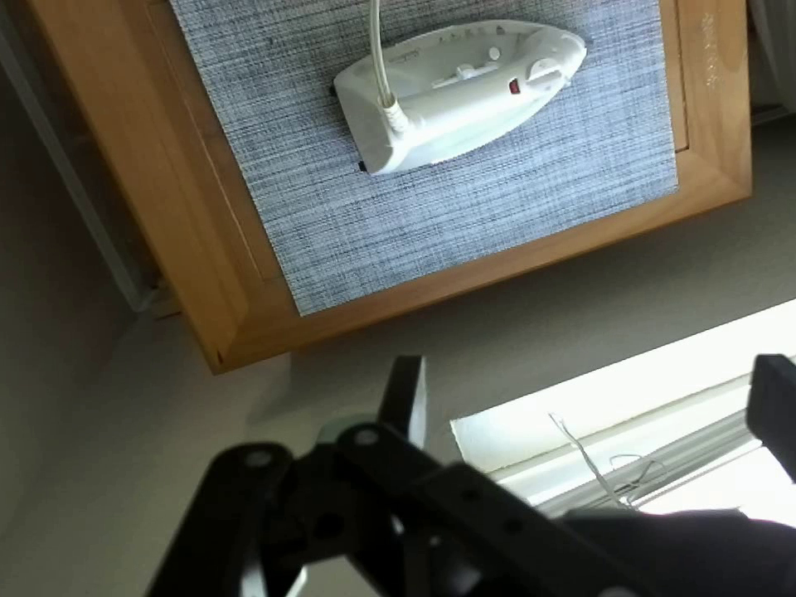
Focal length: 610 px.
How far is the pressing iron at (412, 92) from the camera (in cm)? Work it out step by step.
Actual span ≈ 17.7 cm
Edges: (335, 81), (538, 111)
Span in pixels = √((538 - 335)² + (111 - 81)²) = 205 px
Distance from the camera = focal length × actual span / span in pixels = 610 × 17.7 / 205 = 52.7 cm
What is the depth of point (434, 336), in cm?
71.5
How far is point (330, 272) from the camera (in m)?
0.633
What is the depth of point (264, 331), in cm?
63.9
